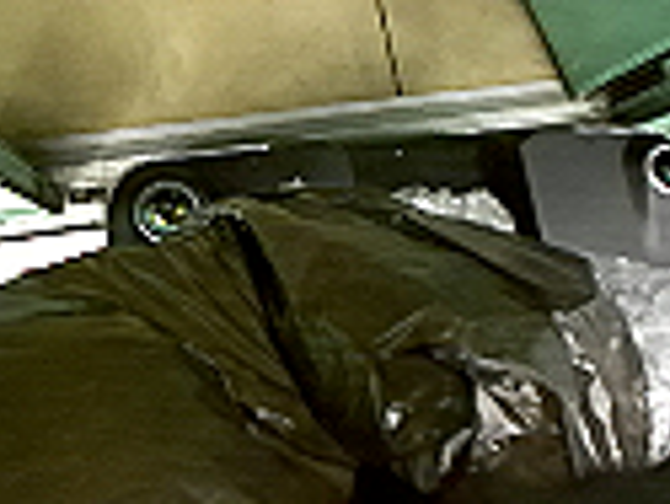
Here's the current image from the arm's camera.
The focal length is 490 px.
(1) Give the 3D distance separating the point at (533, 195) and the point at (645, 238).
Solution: Roughly 14.2 cm
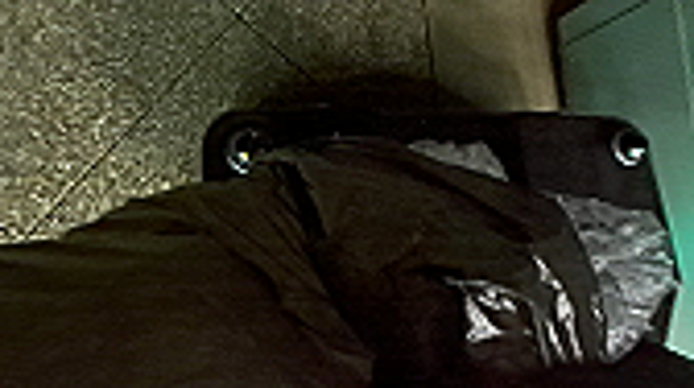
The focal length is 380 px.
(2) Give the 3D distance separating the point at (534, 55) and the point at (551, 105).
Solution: Roughly 12.3 cm
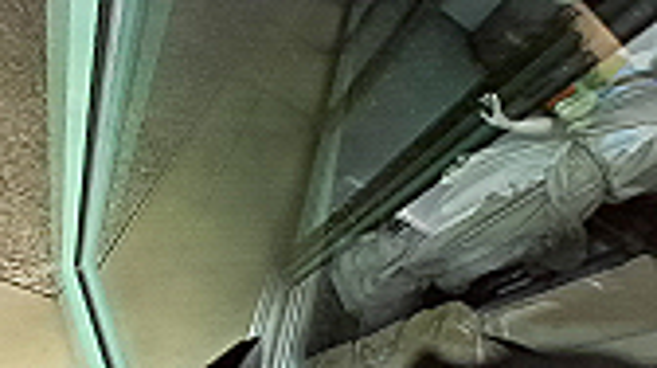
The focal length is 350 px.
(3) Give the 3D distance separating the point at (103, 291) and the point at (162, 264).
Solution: Roughly 22.4 cm
